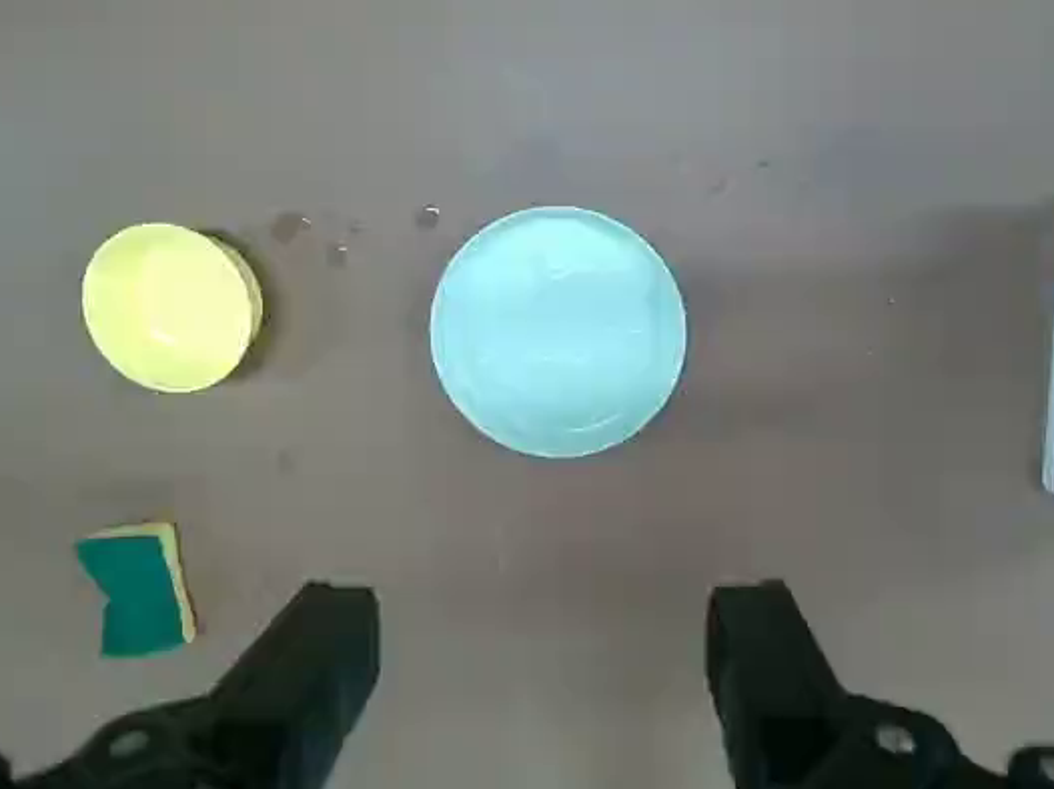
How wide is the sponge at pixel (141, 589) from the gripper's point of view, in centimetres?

roughly 7.0 centimetres

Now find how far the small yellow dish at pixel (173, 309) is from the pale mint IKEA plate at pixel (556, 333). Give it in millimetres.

That's roughly 282 millimetres.

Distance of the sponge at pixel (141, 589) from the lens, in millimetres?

Maybe 617 millimetres.

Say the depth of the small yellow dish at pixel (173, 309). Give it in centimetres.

Its depth is about 56.7 centimetres.

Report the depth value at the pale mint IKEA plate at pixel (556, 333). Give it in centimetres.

It's about 57.0 centimetres away.

